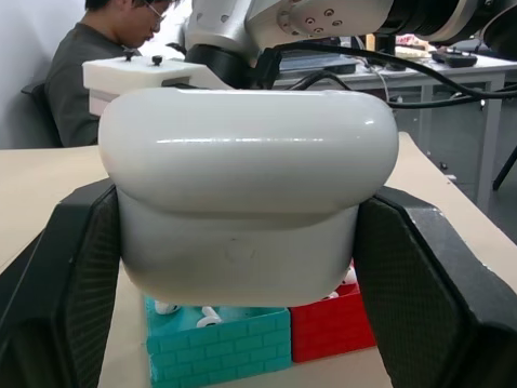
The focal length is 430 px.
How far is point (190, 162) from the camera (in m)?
0.075
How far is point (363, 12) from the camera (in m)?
0.251
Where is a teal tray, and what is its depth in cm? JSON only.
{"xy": [212, 345], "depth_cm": 23.5}
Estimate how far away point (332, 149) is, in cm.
7.6
